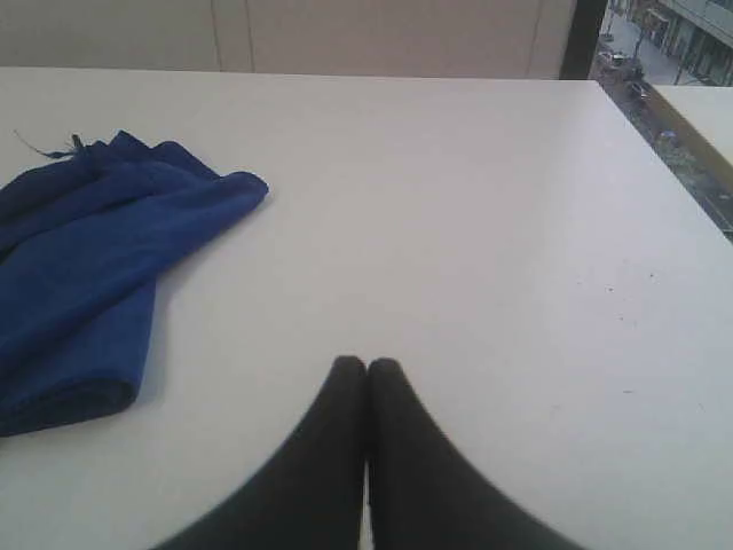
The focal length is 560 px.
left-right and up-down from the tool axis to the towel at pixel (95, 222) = 19.5 cm left / 5.4 cm down
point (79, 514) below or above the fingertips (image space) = below
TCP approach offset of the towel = 30.1 cm
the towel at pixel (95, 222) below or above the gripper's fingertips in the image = above
